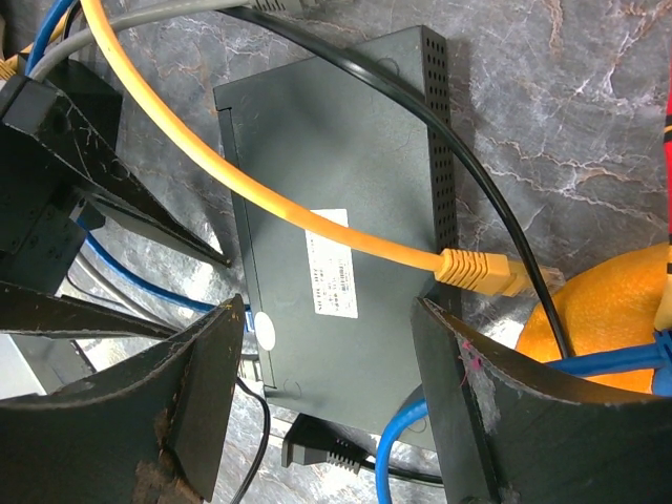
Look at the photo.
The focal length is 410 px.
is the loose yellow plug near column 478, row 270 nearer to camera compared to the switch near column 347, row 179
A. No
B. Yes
B.

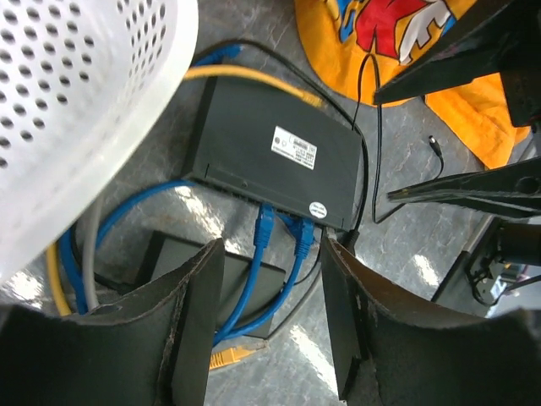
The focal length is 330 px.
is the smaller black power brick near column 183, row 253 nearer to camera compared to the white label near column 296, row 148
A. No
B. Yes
B.

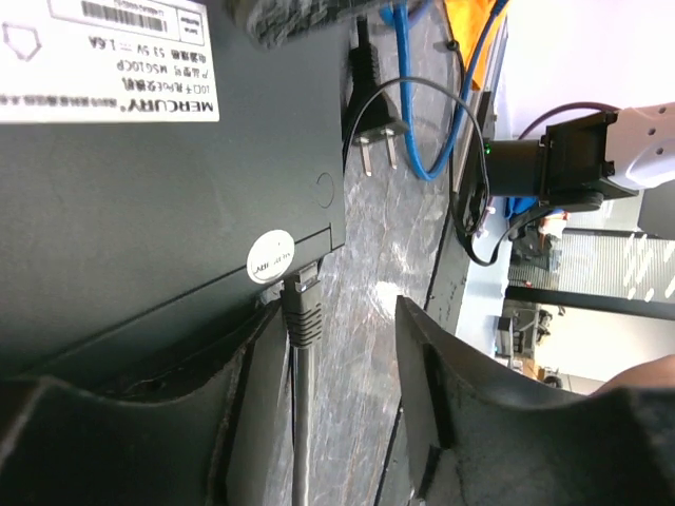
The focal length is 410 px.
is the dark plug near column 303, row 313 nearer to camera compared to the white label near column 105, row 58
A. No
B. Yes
A.

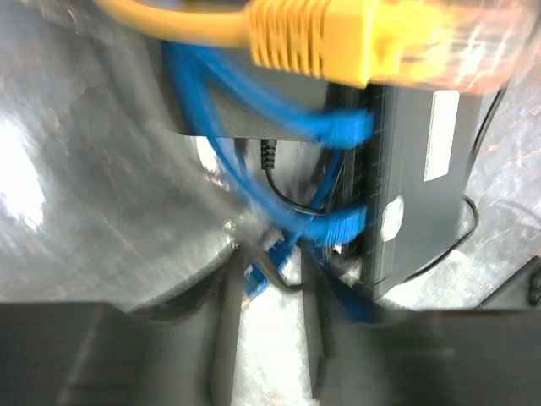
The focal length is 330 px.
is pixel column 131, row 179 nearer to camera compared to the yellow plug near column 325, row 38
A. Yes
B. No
B.

